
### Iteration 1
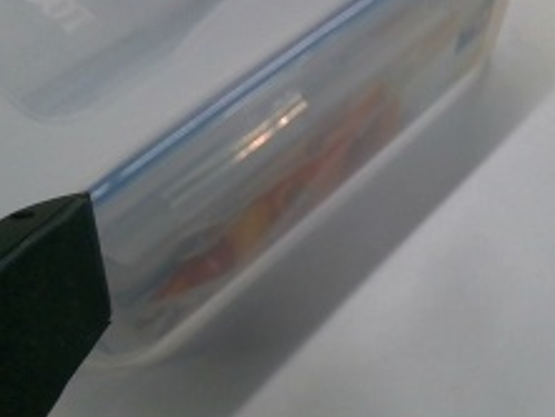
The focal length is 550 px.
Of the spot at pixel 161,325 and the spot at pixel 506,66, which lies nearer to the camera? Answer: The spot at pixel 161,325
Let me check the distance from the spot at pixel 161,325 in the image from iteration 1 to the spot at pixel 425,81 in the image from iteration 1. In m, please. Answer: 0.112 meters

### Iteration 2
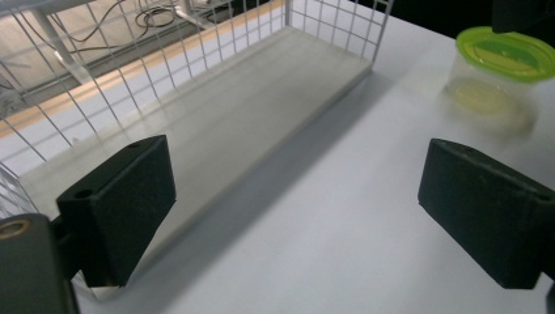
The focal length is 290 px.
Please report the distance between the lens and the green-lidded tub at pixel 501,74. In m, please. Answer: 0.288 meters
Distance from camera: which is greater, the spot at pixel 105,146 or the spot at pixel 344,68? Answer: The spot at pixel 344,68
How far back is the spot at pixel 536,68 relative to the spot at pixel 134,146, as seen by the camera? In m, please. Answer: 0.210 meters
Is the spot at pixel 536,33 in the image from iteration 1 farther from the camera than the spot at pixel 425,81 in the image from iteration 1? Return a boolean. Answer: True
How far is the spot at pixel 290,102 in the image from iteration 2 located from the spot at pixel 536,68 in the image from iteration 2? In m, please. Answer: 0.260 meters
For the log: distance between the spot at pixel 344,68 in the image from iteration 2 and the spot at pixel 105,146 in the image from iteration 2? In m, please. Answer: 0.294 meters
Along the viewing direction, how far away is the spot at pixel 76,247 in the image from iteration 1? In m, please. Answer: 0.082 meters
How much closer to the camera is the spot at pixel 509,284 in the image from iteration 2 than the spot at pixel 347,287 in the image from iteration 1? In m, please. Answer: 0.088 meters
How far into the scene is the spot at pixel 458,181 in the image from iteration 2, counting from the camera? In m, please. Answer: 0.080 meters
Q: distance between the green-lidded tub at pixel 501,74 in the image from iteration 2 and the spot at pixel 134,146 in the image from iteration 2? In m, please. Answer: 0.349 meters
